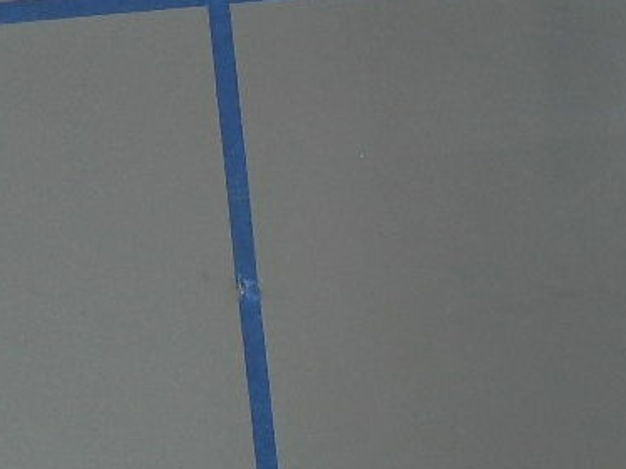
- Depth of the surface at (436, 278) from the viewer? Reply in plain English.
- Roughly 362 mm from the viewpoint.
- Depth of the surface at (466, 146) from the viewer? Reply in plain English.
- Roughly 362 mm from the viewpoint.
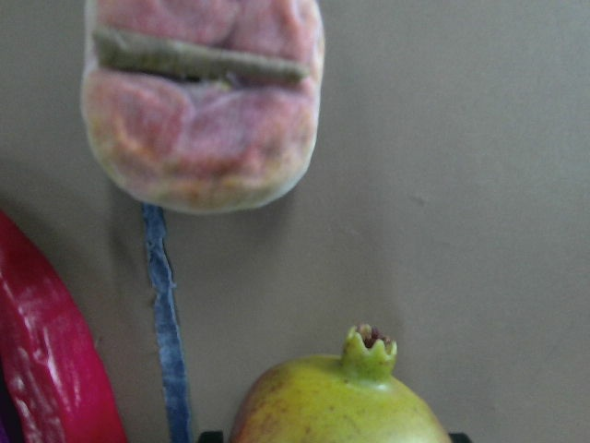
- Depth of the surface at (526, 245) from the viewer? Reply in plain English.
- Roughly 177 mm from the viewpoint.
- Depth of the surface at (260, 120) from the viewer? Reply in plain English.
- Roughly 111 mm from the viewpoint.
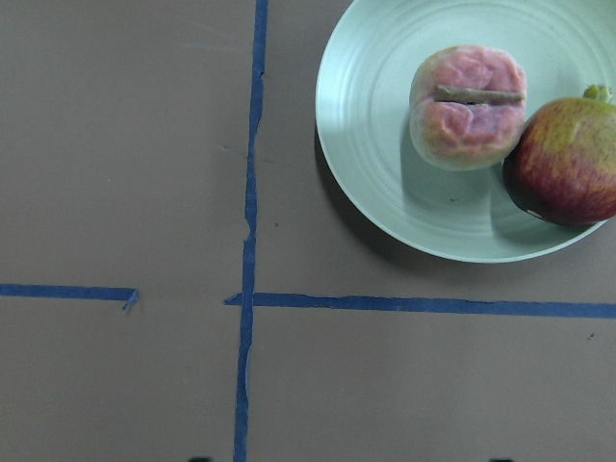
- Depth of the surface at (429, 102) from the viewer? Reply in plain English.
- Roughly 272 mm from the viewpoint.
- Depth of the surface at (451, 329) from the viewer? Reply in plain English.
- Roughly 322 mm from the viewpoint.
